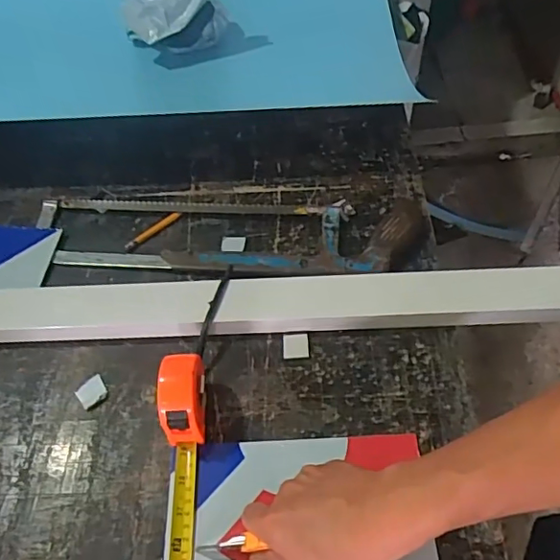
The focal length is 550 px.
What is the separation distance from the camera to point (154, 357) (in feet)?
1.812

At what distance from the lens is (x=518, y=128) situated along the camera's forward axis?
6.059ft

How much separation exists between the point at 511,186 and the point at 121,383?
1.553 metres

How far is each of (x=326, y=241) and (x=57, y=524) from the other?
0.383 meters

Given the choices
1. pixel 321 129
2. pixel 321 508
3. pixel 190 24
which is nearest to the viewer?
pixel 321 508

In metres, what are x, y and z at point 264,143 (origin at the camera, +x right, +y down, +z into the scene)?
(-0.022, -0.186, 0.744)

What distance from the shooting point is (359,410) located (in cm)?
51.2

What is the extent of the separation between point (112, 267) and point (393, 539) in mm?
426

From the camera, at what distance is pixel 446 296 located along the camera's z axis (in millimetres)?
546

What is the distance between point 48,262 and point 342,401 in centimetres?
37.2

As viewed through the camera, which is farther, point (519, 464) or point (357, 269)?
point (357, 269)

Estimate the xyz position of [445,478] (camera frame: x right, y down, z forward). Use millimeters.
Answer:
(105, 127, 347)

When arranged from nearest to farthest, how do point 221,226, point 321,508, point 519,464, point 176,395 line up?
point 519,464 < point 321,508 < point 176,395 < point 221,226

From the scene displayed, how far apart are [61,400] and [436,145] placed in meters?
1.608

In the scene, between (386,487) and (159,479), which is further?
(159,479)

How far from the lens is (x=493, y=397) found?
4.595 ft

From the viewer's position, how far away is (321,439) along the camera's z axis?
0.496 meters

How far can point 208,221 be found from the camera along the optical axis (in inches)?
26.08

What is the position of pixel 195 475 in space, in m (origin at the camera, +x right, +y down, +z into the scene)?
(-0.075, 0.172, 0.482)

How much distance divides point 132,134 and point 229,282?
0.938 ft

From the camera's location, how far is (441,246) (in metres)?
1.636

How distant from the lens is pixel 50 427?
51.8cm

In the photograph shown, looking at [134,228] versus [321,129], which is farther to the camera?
[321,129]
